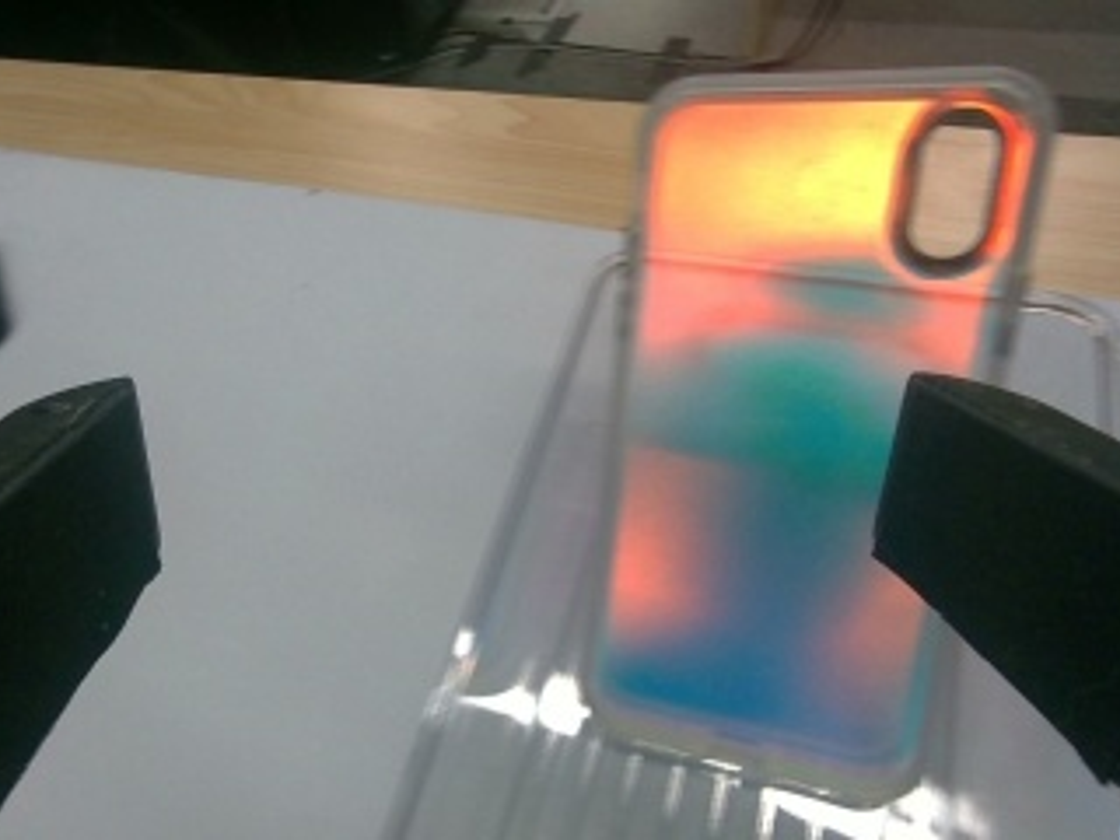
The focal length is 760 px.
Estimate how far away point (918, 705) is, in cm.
16.4
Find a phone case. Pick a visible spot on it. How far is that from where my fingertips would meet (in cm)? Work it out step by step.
Where the fingertips would meet: at (521, 463), depth ≈ 11.2 cm
Phone case: at (764, 670), depth ≈ 17.1 cm
Forward = object depth − fingertip depth = 17.1 − 11.2 = 5.9 cm
Right of the fingertips ≈ 6.0 cm
Down from the fingertips ≈ 5.0 cm
Distance = √(forward² + right² + down²) = √(5.9² + 6.0² + 5.0²) = 9.8 cm
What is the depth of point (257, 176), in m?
0.38
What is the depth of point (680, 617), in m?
0.17
